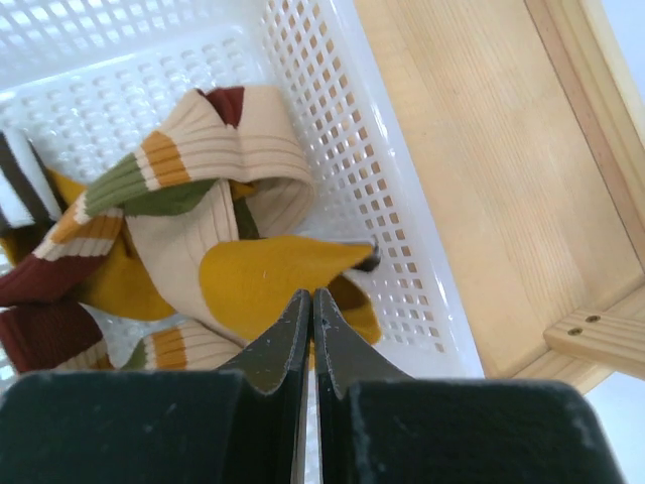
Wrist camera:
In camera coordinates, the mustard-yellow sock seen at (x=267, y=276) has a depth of 19.3cm.
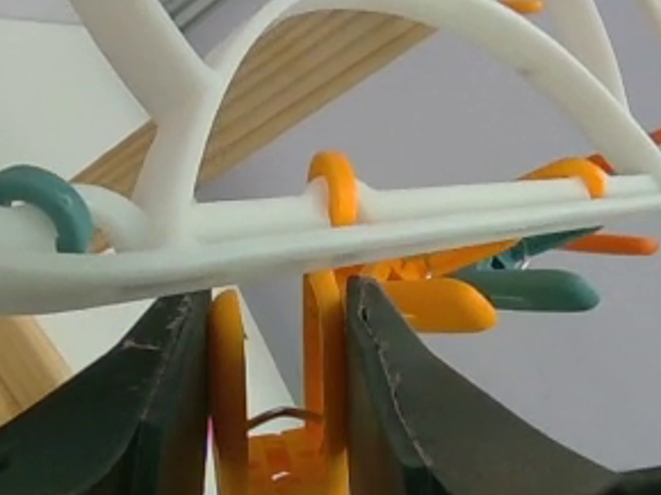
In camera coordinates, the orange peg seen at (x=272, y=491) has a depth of 14.2cm.
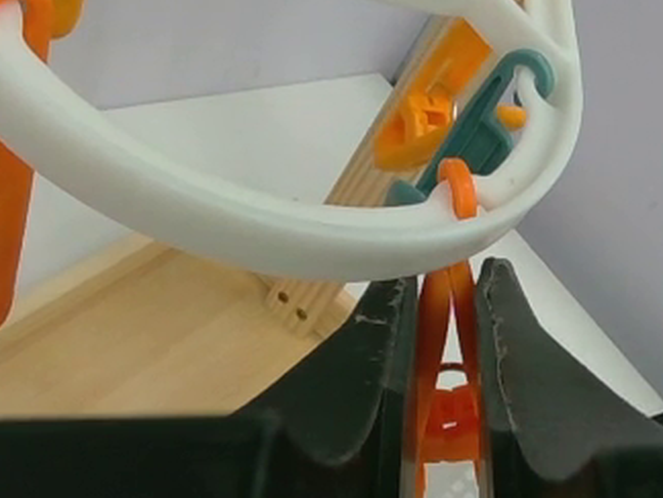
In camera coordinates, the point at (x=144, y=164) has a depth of 10.7cm.
